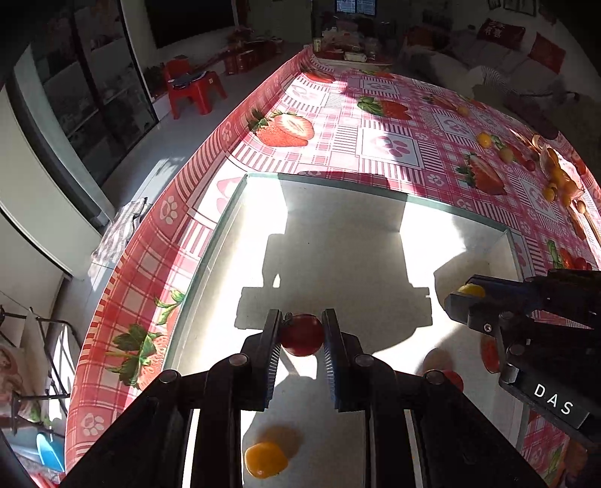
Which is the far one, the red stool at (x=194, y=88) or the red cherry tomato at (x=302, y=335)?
the red stool

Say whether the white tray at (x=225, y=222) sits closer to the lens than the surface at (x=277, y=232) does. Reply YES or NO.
YES

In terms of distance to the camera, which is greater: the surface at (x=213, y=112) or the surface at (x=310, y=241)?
the surface at (x=213, y=112)

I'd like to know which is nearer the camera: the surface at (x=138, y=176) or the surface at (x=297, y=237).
the surface at (x=297, y=237)

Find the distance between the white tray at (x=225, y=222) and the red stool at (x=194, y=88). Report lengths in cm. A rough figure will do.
189 cm

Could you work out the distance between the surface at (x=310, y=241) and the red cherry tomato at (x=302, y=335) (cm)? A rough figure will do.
7 cm

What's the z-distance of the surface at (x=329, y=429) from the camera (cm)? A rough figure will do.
10 cm

